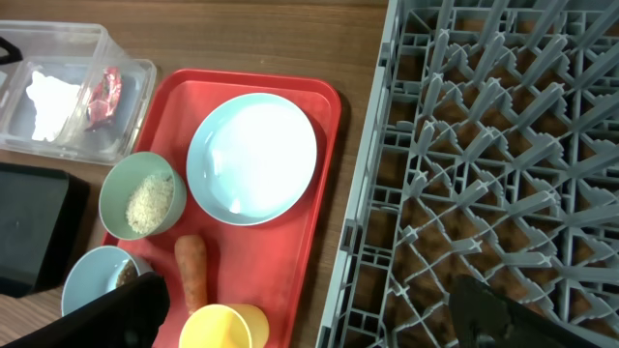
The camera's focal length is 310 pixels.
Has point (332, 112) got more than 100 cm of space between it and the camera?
No
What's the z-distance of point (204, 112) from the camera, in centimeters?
47.8 cm
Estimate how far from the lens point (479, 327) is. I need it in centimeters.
7.9 cm
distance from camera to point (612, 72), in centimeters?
34.6 cm
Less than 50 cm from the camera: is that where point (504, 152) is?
Yes
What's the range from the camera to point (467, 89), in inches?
15.2 in
